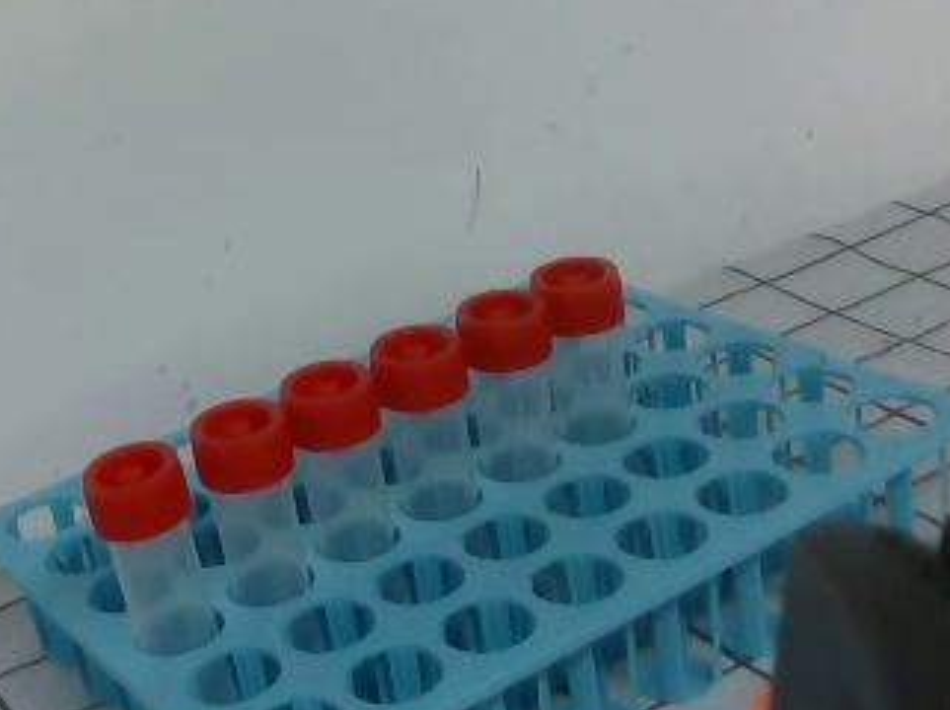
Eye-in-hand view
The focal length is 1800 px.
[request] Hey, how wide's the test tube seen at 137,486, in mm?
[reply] ~24 mm
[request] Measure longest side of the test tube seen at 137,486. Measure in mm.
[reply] ~63 mm
